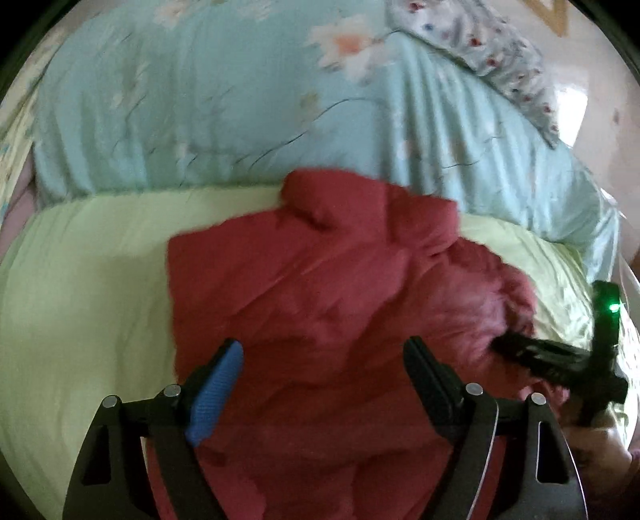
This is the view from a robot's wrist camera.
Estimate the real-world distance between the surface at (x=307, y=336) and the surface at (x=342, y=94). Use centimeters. 30.3
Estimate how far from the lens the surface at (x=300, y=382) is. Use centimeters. 15.7
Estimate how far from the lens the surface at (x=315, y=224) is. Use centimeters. 27.2
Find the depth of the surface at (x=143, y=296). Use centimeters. 21.8
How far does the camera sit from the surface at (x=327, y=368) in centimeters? 16.8
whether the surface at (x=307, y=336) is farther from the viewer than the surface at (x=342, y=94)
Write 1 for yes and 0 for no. 0
